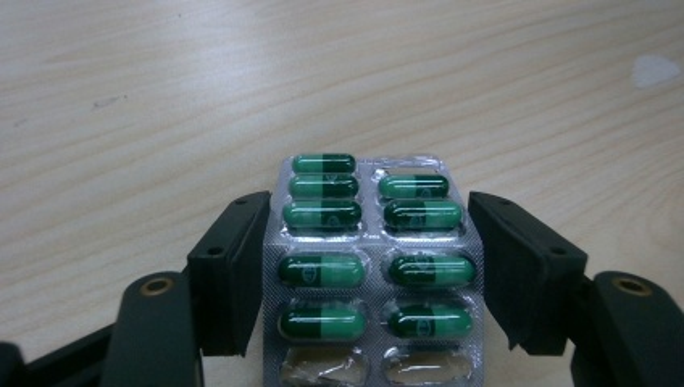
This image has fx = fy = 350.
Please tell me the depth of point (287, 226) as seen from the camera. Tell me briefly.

The camera sees point (287, 226) at a depth of 83 mm.

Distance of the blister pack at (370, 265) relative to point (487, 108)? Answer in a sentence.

Going straight from point (487, 108) to the blister pack at (370, 265) covers 107 mm.

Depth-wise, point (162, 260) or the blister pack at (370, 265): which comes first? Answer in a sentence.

Out of point (162, 260) and the blister pack at (370, 265), closest to the camera is the blister pack at (370, 265).

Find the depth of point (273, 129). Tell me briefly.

Point (273, 129) sits 143 mm from the camera.

